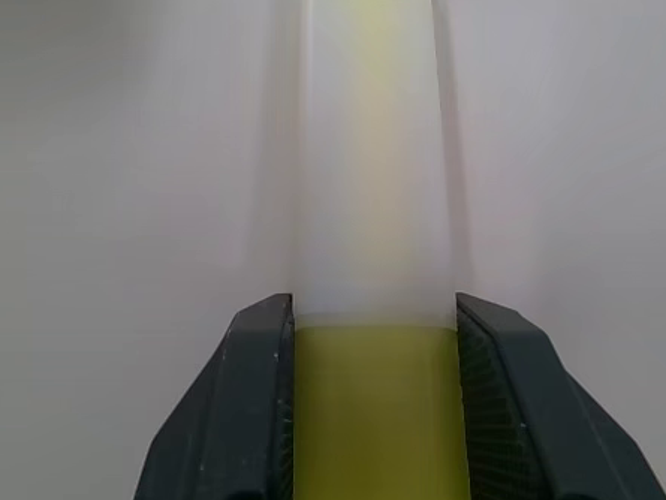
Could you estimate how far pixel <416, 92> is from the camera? Around 104 mm.
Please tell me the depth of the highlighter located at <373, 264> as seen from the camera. It's about 91 mm away.
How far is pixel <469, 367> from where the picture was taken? 80 mm from the camera.
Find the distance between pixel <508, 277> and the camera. 105 mm, roughly.
